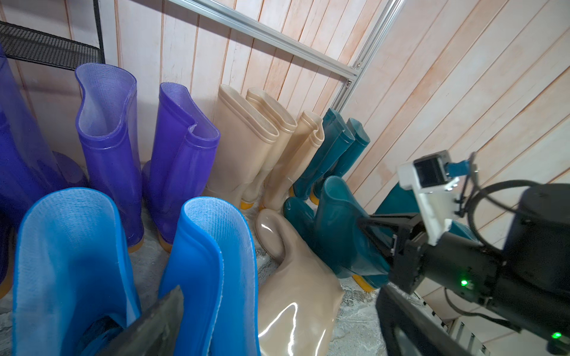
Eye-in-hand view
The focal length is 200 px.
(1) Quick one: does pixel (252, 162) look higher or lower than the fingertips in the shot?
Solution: Pixel (252, 162) is higher in the shot.
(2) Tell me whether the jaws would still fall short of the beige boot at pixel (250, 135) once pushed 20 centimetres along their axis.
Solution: yep
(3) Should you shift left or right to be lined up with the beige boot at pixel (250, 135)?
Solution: Left, judging by the image.
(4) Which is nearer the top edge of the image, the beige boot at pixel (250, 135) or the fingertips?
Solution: The beige boot at pixel (250, 135) is closer to the top edge than the fingertips.
